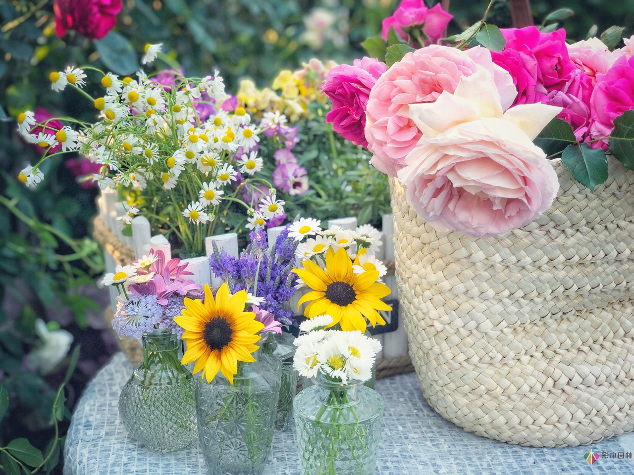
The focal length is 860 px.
<question>How far away does the surface at 585,380 sit from the point where this was shot in centimetres? Digits only.</question>
<answer>75.1</answer>
<question>How far away does the dark green leaf seen at 586,165 sit from the point where this was shot in centimetres? Digits only.</question>
<answer>67.7</answer>
<question>How far away does the pale pink rose seen at 479,163 sit from the point where this was shot in centimetres? Digits only.</question>
<answer>63.1</answer>
<question>How far away does the yellow sunflower seen at 218,333 sit from the point where this was shot in centimetres? Digits only.</question>
<answer>68.4</answer>
<question>How far away does the clear glass vase seen at 160,396 sit from the point where this was shot in centimetres? Digits only.</question>
<answer>75.0</answer>
<question>How far away does the surface at 173,137 sit from the point where this was shot in centimetres? Digits only.</question>
<answer>80.0</answer>
<question>If I'm looking through this camera, how far away is the surface at 496,109 in centimetres? Digits only.</question>
<answer>65.1</answer>
